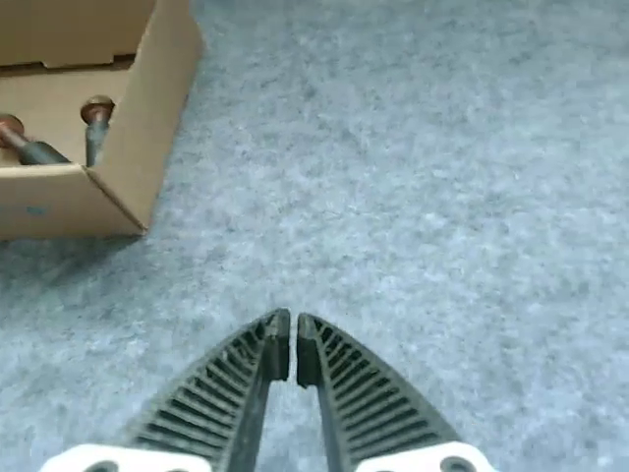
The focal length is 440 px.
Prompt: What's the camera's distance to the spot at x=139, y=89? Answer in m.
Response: approx. 0.206 m

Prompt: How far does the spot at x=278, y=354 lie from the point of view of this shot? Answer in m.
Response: approx. 0.110 m

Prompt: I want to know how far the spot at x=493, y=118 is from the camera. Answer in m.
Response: approx. 0.223 m

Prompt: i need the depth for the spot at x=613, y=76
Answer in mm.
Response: approx. 228 mm

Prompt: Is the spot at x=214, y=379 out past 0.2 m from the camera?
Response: no

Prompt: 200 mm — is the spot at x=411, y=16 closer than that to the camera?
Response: no

